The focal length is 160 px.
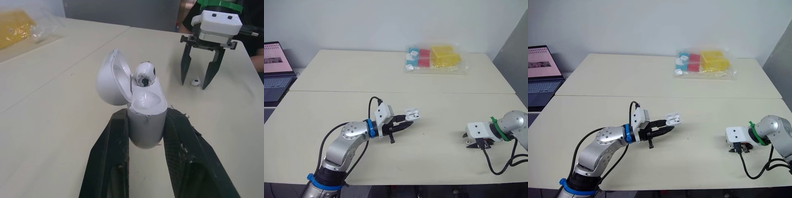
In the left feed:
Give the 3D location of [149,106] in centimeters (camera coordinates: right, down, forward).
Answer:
(0.8, 0.3, 7.7)

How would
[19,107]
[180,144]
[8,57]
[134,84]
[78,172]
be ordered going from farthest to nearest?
[8,57], [19,107], [78,172], [134,84], [180,144]

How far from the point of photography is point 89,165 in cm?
6.0

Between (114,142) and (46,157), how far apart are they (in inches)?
6.24

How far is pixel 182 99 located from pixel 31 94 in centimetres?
25.6

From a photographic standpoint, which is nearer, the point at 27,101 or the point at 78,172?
the point at 78,172

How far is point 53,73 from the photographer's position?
33.1 centimetres

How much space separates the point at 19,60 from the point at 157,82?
0.414m

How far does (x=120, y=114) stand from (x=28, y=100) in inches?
9.65

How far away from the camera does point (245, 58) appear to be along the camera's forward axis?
16.14 inches

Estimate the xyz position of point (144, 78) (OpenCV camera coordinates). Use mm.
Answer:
(6, -11, 86)

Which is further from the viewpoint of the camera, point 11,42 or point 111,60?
point 11,42

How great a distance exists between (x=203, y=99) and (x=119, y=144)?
246 millimetres

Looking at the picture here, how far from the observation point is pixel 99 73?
7.8 cm

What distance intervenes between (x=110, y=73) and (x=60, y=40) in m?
0.481

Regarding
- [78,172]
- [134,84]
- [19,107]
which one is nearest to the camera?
[134,84]

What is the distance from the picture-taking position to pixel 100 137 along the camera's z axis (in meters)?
0.069

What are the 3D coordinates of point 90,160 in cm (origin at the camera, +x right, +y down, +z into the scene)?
(-1.6, 2.3, 6.2)

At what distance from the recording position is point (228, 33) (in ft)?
0.655

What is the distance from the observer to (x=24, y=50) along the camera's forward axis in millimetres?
425

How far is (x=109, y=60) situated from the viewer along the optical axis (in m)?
0.080

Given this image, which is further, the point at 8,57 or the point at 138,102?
the point at 8,57

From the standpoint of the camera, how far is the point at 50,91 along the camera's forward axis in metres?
0.284
